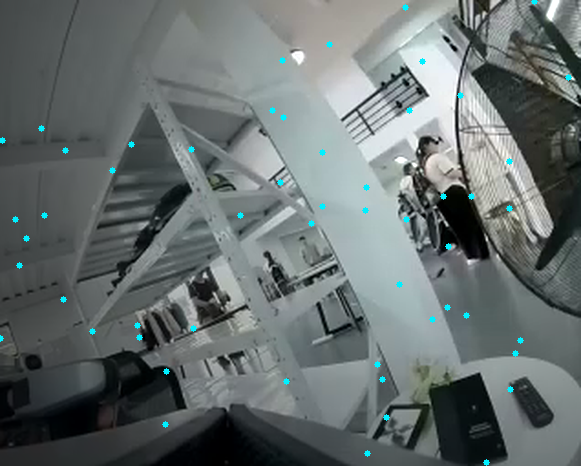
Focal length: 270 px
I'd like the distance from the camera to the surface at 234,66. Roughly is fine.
Maybe 119 centimetres.
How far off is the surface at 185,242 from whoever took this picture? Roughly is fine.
Around 118 centimetres.
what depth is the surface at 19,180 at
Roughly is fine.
I'd estimate 185 centimetres.
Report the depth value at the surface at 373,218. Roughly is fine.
The surface at 373,218 sits about 99 centimetres away.
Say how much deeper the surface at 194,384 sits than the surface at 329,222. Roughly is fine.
Around 82 centimetres, I think.
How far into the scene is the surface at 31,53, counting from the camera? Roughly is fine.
Around 112 centimetres.
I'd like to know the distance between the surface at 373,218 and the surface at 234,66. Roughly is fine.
It comes to 92 centimetres.
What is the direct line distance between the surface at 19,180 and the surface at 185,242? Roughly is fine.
They're about 222 centimetres apart.
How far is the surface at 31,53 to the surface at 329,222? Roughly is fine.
It comes to 201 centimetres.
